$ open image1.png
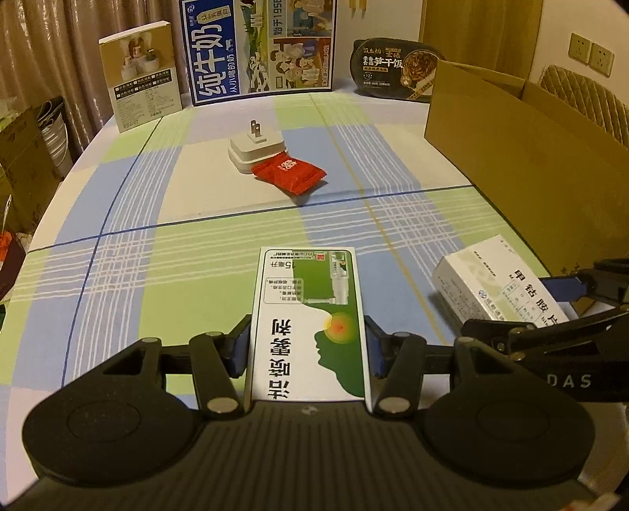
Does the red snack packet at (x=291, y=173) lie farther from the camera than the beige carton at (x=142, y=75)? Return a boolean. false
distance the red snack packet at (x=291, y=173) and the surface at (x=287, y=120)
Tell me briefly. About 18.2 cm apart.
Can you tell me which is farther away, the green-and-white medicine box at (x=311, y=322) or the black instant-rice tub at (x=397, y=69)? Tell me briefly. The more distant is the black instant-rice tub.
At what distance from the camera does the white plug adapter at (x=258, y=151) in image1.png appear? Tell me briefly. It's 31.2 cm away.
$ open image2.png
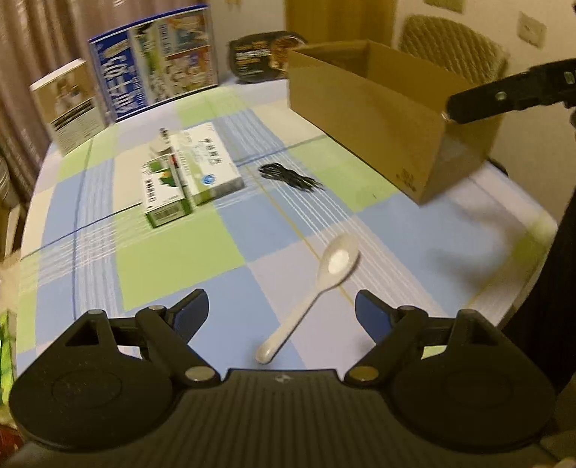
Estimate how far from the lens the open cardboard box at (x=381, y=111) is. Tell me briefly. It's roughly 31.8 cm from the lens.
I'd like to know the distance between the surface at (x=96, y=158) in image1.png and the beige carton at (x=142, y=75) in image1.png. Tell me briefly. Estimated: 16.6 cm.
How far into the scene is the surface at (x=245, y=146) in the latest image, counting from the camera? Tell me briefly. Roughly 44.3 cm from the viewpoint.
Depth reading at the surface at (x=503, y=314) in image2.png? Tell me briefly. 23.2 cm or so.
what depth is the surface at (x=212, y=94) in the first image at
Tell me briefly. 47.7 cm, roughly.
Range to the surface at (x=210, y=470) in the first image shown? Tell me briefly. 4.0 cm or so.
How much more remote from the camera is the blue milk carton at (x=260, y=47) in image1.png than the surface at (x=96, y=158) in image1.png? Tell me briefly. Just about 6.5 cm.
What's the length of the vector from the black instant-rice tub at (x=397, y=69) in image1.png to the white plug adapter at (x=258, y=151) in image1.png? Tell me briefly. Roughly 37.5 cm.
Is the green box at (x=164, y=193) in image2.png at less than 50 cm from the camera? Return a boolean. true
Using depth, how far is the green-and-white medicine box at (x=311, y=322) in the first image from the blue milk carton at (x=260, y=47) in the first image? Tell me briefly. The distance is about 50.6 cm.
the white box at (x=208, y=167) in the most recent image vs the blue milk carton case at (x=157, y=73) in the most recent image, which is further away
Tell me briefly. The more distant is the blue milk carton case.
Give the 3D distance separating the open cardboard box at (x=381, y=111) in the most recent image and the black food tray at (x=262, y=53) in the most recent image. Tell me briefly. Roughly 42.7 cm in a straight line.
